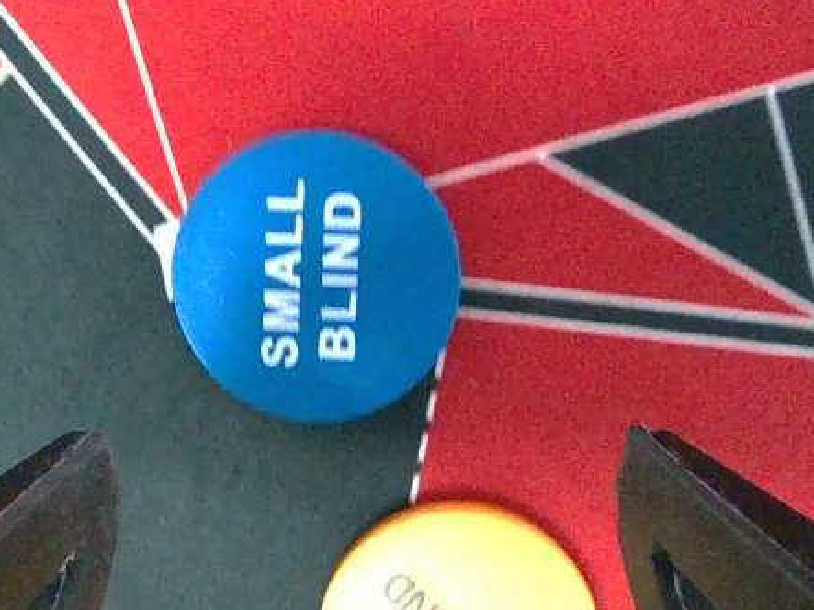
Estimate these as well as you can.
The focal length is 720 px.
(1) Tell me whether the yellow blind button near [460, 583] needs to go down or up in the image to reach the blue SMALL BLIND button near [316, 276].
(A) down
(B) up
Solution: B
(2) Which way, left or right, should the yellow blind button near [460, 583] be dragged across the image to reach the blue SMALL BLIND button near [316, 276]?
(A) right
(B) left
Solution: B
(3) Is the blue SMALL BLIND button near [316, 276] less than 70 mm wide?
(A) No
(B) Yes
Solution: B
